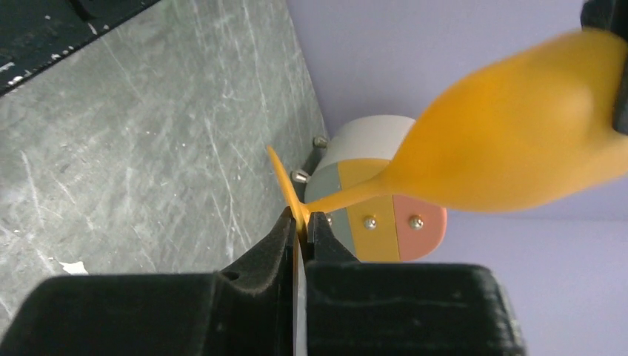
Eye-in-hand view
1. I need to know which is nearer the camera, the spot at (233, 27) or the spot at (135, 214). Format: JSON
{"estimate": "spot at (135, 214)"}
2. Say whether the spot at (204, 210) is located less than 60 cm from the camera that shot this. Format: JSON
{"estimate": true}
3. Find the depth of the spot at (254, 81). [cm] Format: JSON
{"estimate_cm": 46.2}
4. Distance from the spot at (135, 214) to the spot at (572, 217), in cm? Format: JSON
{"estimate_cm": 91.9}
5. Find the depth of the spot at (403, 232). [cm] Format: JSON
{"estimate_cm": 53.7}
6. Which of these two is further from the camera: the spot at (572, 217), the spot at (47, 119)? Format: JSON
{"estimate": "spot at (572, 217)"}
